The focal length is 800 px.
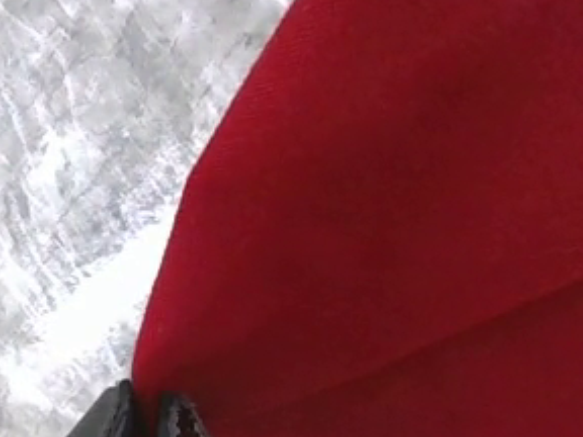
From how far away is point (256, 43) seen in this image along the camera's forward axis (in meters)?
0.14

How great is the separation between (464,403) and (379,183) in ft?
0.14

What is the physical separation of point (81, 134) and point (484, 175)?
7.2cm

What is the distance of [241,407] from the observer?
0.476ft

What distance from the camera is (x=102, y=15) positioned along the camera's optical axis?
0.473ft

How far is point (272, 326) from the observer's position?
140 mm

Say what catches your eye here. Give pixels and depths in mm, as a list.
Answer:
- red cloth (507, 189): 136 mm

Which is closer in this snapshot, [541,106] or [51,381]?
[541,106]

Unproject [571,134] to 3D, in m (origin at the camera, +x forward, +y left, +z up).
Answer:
(0.134, -0.043, 0.013)

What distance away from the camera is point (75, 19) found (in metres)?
0.14

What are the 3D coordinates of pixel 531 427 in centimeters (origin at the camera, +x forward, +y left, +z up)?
(14.4, -4.2, -3.7)

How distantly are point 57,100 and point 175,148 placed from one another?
0.02 meters

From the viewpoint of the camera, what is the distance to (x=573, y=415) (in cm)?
14.3

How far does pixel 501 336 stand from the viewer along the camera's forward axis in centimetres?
14.2

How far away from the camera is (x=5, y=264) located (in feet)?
0.50

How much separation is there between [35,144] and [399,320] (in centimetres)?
7.5

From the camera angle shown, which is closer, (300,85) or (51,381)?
(300,85)
